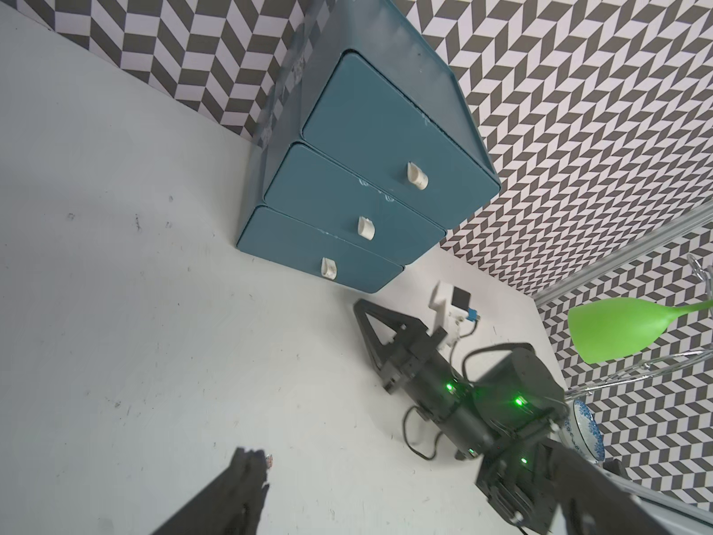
Does the teal drawer chest appear on the left or right relative to the tool tip?
(1) right
(2) left
=> (2) left
the depth at the teal drawer chest?
(1) 0.160 m
(2) 0.270 m
(3) 0.095 m
=> (2) 0.270 m
